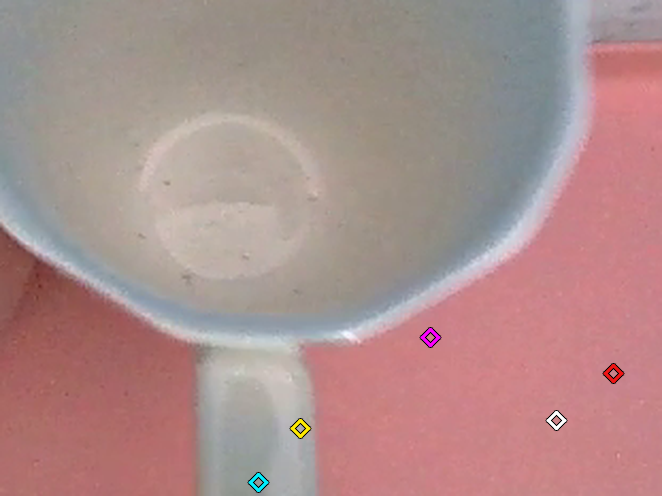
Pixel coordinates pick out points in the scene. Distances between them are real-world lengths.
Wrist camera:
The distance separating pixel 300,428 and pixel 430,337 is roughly 11 centimeters.
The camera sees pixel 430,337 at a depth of 21 centimeters.
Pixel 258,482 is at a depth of 10 centimeters.
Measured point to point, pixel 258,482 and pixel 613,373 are 14 centimeters apart.
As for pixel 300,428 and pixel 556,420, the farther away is pixel 556,420.
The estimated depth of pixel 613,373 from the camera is 22 centimeters.
